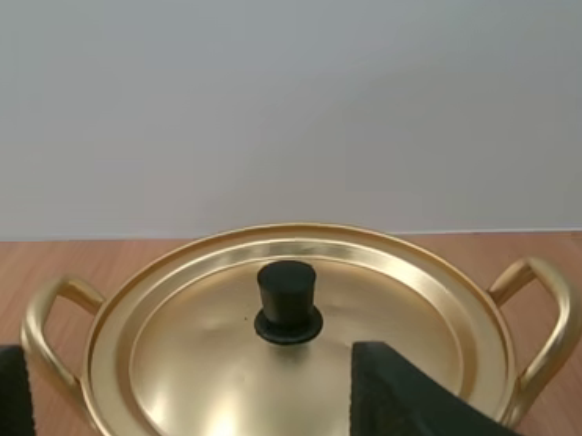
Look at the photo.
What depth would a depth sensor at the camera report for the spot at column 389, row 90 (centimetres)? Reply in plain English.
The distance between the lens and the spot at column 389, row 90 is 39.6cm.

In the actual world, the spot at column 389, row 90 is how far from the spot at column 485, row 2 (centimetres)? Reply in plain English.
The straight-line distance between the spot at column 389, row 90 and the spot at column 485, row 2 is 7.5cm.

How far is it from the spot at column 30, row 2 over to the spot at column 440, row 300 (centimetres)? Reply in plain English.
The distance from the spot at column 30, row 2 to the spot at column 440, row 300 is 29.3cm.

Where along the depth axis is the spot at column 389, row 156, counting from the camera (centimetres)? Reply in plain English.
The spot at column 389, row 156 has a depth from the camera of 42.1cm.

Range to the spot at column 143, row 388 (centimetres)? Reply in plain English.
The depth at the spot at column 143, row 388 is 21.7cm.

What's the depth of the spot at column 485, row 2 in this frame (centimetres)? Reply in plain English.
The depth at the spot at column 485, row 2 is 36.9cm.

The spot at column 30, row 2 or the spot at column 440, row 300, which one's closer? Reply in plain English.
Comparing the spot at column 440, row 300 with the spot at column 30, row 2, the nearer to the camera is the spot at column 440, row 300.

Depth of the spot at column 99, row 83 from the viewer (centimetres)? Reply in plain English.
From the viewpoint of this photo, the spot at column 99, row 83 is 38.7cm away.

